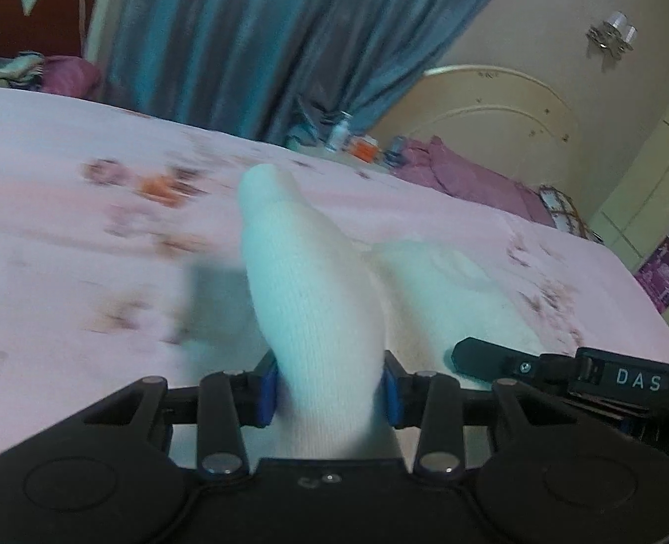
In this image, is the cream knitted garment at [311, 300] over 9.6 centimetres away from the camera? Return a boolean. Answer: true
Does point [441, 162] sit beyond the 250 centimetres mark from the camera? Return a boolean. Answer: false
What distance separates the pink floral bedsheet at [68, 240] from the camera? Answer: Maybe 24.2 centimetres.
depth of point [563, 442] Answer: Roughly 6.0 centimetres.
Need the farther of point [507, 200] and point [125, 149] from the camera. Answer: Looks like point [507, 200].
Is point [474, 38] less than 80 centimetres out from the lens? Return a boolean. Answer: false
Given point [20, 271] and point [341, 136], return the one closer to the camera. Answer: Pretty sure it's point [20, 271].
